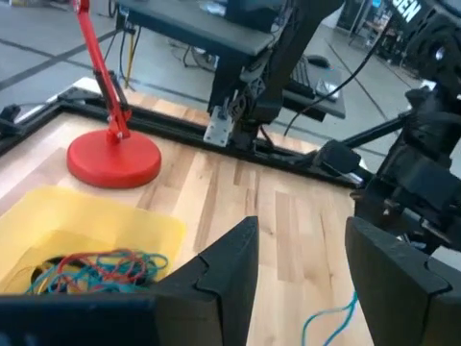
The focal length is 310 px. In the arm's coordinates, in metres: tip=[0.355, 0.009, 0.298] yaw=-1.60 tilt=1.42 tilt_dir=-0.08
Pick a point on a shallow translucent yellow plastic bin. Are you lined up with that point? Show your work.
Shallow translucent yellow plastic bin: at (62, 221)
Spot straight below the gripper: below the picture
Gap right in the picture ≈ -0.222 m
Gap up in the picture ≈ 0.240 m
Picture right, in the arm's axes = (cos(yaw), sin(yaw)) = (cos(-1.60), sin(-1.60)) = (-0.029, -1.000)
Picture up, in the arm's axes = (-sin(yaw), cos(yaw)) = (1.000, -0.029)
Move = gap right · picture right + gap up · picture up = -0.222 · (-0.029, -1.000) + 0.240 · (1.000, -0.029) = (0.246, 0.215) m
Target = tip + move = (0.355, 0.009) + (0.246, 0.215) = (0.601, 0.224) m
Distance to move = √(0.246² + 0.215²) = 0.327 m
Lined up (within 0.02 m)? 0.327 ≥ 0.02, so no
